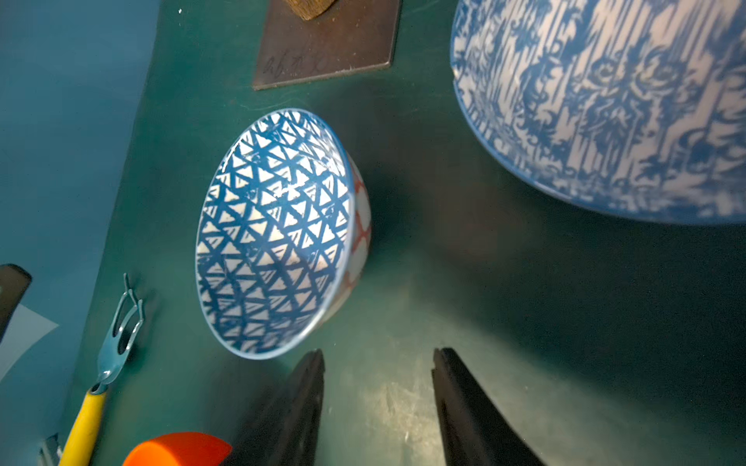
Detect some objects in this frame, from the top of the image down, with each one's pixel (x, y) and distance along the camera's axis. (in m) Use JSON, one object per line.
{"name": "brown rectangular board", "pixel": [352, 36], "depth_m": 0.196}
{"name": "blue white patterned bowl", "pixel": [276, 247], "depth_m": 0.167}
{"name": "yellow handled utensil", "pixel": [116, 346], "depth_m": 0.296}

